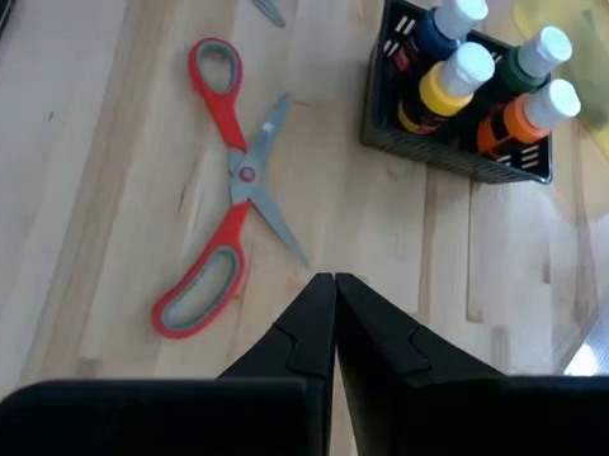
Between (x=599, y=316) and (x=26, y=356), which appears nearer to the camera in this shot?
(x=26, y=356)

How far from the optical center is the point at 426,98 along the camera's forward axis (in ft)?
0.898

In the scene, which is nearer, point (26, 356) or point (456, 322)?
point (26, 356)

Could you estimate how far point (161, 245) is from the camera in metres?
0.264

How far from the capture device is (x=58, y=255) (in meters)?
0.244

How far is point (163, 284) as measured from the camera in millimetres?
259

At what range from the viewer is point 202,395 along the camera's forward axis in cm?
3.5

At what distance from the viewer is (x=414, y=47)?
11.37 inches

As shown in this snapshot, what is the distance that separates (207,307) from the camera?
0.264 metres

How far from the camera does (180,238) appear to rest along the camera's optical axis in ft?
0.881

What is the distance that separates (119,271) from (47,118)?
0.355 feet

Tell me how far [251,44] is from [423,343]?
301 mm

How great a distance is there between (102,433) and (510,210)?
1.258ft

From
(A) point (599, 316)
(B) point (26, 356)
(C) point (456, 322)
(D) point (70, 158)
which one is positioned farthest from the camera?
(A) point (599, 316)

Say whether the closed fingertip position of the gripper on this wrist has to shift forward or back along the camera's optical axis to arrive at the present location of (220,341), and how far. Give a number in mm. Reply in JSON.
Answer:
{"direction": "forward", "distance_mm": 153}

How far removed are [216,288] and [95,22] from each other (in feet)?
0.661

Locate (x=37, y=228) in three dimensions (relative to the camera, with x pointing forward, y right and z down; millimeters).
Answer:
(243, -159, 0)

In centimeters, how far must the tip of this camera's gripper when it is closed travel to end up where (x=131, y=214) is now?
19.6

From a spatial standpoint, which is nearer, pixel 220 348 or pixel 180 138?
pixel 220 348

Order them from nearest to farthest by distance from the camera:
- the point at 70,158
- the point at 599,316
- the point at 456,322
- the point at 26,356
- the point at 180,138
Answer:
1. the point at 26,356
2. the point at 70,158
3. the point at 180,138
4. the point at 456,322
5. the point at 599,316

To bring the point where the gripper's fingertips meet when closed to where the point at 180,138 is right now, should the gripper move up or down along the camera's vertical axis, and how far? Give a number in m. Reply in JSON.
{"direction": "up", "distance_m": 0.079}

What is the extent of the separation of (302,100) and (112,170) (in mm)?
148

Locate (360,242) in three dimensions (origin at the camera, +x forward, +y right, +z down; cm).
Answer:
(30.9, 4.2, 1.1)

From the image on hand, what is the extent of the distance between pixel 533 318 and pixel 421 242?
12.0 cm

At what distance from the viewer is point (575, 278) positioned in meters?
0.369

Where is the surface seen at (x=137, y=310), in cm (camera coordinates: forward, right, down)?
(25.1, -10.2, 5.1)

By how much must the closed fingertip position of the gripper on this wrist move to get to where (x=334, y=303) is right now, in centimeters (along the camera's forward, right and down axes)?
(-2.2, -0.4, -0.2)
